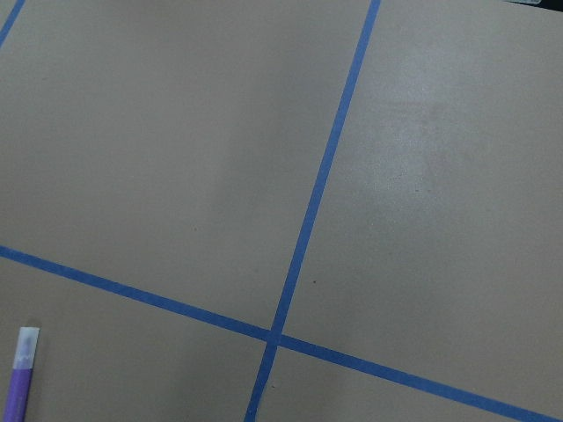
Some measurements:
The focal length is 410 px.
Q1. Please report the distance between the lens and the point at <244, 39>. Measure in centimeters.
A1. 44.2

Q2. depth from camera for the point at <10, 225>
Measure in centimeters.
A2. 40.3

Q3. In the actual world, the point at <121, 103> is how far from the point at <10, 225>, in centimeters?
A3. 16.6

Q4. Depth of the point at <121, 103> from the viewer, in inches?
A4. 17.0

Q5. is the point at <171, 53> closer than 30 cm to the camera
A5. Nope

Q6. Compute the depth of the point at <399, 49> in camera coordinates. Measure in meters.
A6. 0.426

